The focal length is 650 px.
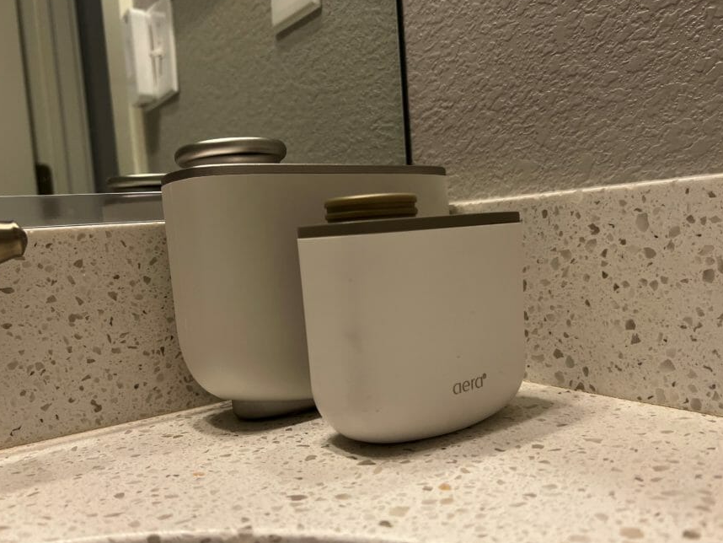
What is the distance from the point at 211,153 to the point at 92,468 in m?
0.23

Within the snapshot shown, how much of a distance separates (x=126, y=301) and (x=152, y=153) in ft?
0.94

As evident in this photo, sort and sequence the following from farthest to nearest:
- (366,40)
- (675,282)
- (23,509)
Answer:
(366,40), (675,282), (23,509)

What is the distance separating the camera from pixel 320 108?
2.33 feet

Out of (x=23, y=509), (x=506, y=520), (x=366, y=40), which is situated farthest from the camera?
(x=366, y=40)

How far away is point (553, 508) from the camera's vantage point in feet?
0.92

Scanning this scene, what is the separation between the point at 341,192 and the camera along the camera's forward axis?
1.47ft

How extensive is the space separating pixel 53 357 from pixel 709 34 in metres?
0.45

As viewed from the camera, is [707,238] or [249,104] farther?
[249,104]

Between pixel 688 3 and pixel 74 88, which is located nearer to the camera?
pixel 688 3

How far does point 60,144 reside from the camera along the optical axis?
62cm

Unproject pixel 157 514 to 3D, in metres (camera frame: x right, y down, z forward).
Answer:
(-0.10, 0.11, 0.31)

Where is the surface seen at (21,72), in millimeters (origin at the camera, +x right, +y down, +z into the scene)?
(-322, -188, 621)

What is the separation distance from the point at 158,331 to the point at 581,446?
0.31 meters

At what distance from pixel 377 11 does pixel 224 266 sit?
0.35 m

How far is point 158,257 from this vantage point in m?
0.49

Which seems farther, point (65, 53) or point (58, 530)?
point (65, 53)

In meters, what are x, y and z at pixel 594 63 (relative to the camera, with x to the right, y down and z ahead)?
(0.15, -0.14, 0.43)

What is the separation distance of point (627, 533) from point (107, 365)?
14.1 inches

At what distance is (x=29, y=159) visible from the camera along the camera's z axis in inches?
22.6

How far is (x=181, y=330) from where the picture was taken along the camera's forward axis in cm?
44

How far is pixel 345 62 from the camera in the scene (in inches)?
26.8

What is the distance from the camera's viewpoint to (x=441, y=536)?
0.86 ft
